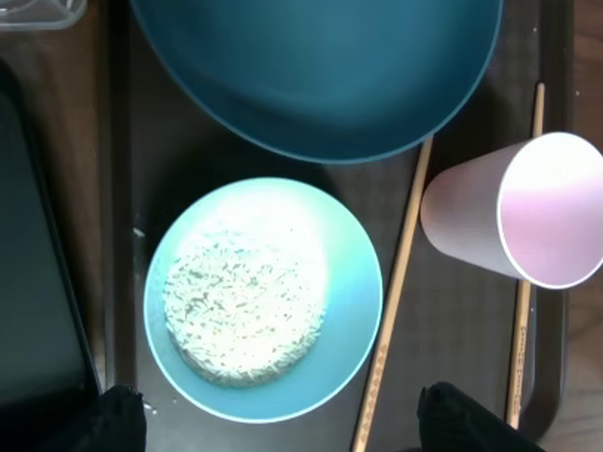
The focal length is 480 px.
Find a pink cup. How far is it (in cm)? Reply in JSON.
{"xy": [519, 214], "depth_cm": 28.8}
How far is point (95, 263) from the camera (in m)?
0.25
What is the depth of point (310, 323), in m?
0.28
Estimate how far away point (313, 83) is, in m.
0.28
